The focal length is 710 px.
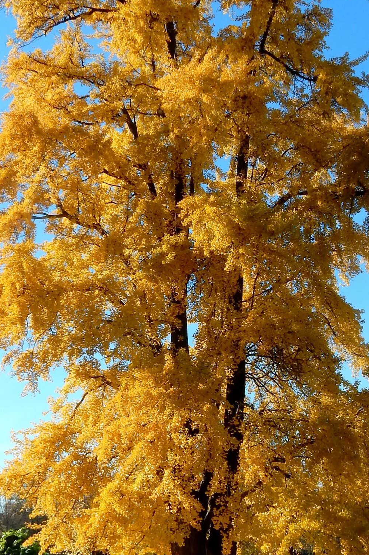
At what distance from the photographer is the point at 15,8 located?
16.0 meters

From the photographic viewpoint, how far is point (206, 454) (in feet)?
42.4

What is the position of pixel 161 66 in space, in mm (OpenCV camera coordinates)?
(-558, -5148, 18122)

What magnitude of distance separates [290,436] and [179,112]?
6.94 metres

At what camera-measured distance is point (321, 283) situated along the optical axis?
14473mm

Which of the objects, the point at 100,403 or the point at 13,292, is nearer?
the point at 13,292

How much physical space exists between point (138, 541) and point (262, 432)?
334 cm

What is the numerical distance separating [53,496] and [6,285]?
15.1 feet

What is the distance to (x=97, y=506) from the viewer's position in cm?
1404

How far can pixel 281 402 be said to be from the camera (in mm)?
16405

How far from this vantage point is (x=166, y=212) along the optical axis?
15.4 meters

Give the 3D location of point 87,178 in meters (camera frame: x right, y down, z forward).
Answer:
(-2.11, -2.14, 15.98)

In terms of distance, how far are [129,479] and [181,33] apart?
33.8ft

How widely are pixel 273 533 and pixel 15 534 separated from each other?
15.7 meters

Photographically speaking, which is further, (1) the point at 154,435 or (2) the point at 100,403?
(2) the point at 100,403

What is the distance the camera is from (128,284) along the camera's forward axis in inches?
584

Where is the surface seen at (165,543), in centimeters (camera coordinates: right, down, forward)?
(-37, 529, 1381)

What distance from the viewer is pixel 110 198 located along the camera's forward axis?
16706 mm

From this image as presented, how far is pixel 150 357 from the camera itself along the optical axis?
13.0 m

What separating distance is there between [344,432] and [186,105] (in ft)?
22.9

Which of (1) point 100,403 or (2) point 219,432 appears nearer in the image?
(2) point 219,432
